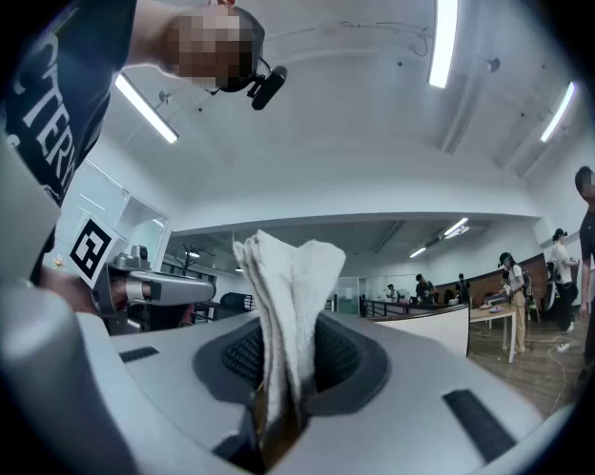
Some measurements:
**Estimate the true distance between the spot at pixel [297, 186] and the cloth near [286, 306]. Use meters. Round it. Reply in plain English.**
As the crow flies, the spot at pixel [297, 186] to the cloth near [286, 306] is 1.93 m.

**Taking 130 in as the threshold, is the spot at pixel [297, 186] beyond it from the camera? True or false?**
False.

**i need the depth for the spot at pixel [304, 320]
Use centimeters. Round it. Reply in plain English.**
The z-distance from the camera to the spot at pixel [304, 320] is 9 cm.

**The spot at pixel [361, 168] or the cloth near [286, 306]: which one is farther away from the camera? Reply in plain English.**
Of the spot at pixel [361, 168] and the cloth near [286, 306], the one with the larger depth is the spot at pixel [361, 168].

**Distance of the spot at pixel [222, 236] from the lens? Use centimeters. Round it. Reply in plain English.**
From the lens, the spot at pixel [222, 236] is about 366 cm away.

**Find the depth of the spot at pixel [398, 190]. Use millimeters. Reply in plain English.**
Along the camera's viewing axis, the spot at pixel [398, 190] is 1509 mm out.

